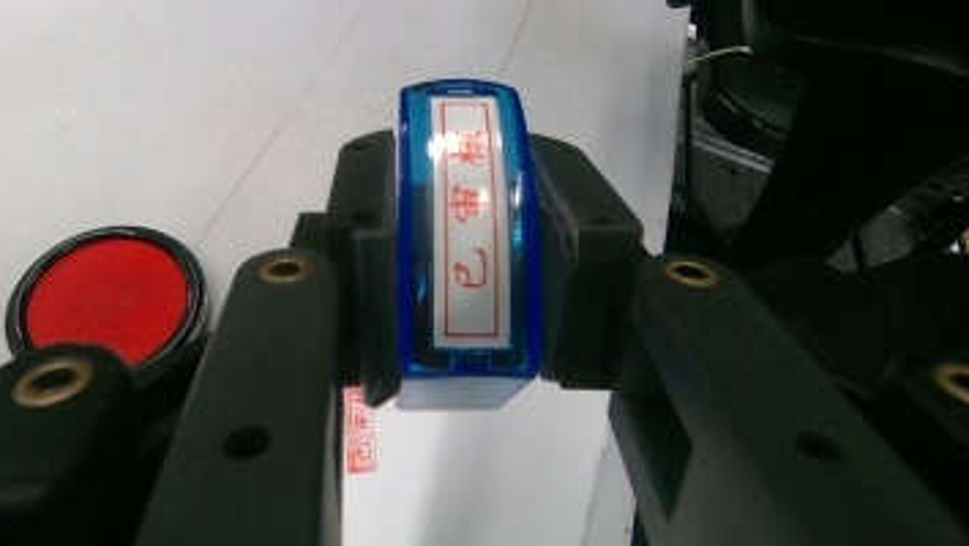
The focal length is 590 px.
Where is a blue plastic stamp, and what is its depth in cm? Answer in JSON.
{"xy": [468, 233], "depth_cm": 9.5}
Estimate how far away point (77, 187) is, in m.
0.258
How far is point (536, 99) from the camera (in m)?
0.336
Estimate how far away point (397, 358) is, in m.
0.093
